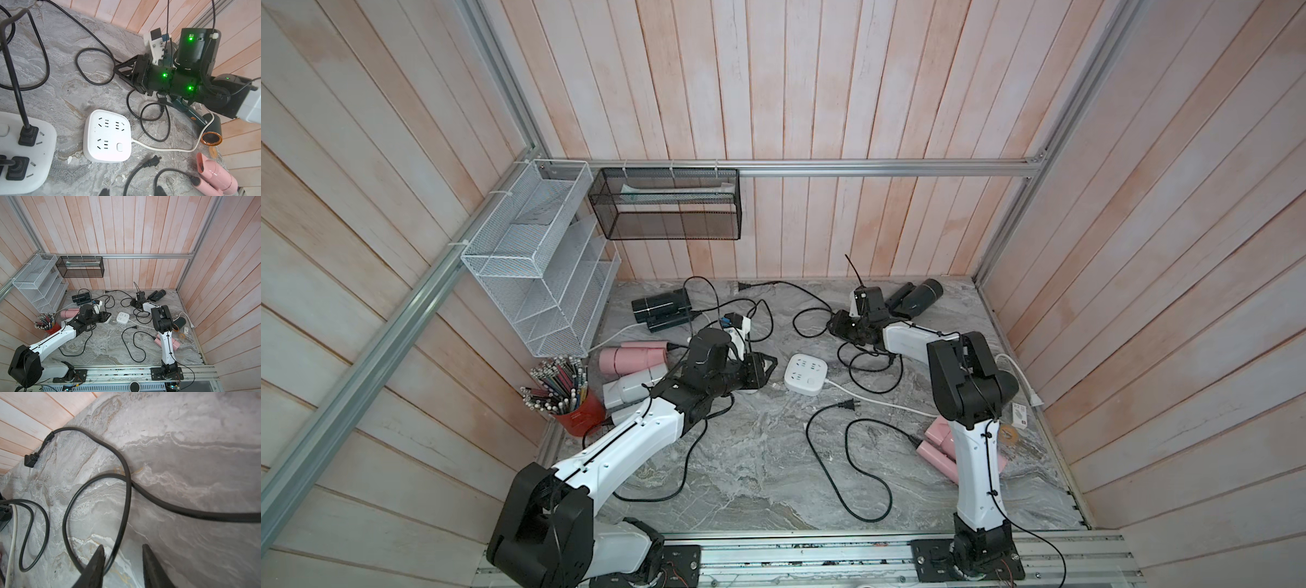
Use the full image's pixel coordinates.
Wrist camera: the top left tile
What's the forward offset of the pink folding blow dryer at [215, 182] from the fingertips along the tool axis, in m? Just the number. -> 0.221
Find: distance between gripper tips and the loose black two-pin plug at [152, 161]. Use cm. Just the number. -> 23.6
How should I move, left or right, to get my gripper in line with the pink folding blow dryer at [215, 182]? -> right
